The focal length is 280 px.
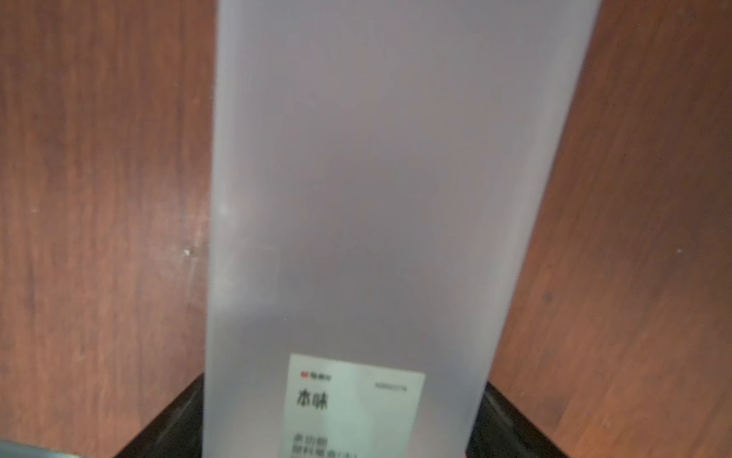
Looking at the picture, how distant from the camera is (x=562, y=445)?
116 mm

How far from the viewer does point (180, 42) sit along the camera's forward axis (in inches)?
2.84

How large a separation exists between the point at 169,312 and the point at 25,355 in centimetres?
5.3

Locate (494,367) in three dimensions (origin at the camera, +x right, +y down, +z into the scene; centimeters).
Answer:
(4.5, 4.6, 10.5)

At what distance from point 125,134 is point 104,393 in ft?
0.275

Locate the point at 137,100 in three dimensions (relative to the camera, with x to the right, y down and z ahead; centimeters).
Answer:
(-6.4, -3.3, 7.4)

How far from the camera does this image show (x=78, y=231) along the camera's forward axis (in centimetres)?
7.9

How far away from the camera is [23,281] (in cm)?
8.1

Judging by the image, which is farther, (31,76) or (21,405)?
(21,405)

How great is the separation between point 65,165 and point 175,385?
7.4 centimetres

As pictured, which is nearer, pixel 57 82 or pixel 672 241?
pixel 57 82

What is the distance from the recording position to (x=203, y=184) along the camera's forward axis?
0.264 feet

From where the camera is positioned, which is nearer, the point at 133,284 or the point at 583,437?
the point at 133,284

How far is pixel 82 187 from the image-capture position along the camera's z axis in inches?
3.03

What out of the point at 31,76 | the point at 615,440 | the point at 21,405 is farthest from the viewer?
the point at 615,440

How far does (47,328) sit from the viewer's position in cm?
8.5

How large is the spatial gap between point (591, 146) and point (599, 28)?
3.0 centimetres

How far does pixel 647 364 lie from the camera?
4.41 inches

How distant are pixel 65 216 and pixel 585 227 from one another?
16.2 centimetres

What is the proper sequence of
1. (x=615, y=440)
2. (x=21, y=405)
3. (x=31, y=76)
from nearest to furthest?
(x=31, y=76) < (x=21, y=405) < (x=615, y=440)

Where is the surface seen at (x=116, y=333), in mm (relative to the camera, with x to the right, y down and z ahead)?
(-83, 32, 88)

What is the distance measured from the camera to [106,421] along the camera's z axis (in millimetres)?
94

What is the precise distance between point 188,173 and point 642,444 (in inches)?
7.51
